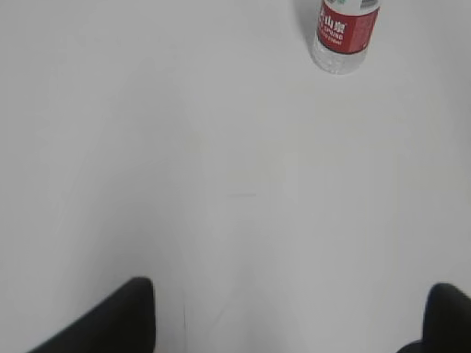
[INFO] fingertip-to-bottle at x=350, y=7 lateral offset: right by 58 mm
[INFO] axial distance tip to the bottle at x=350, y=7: 372 mm
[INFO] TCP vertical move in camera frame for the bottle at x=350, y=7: up
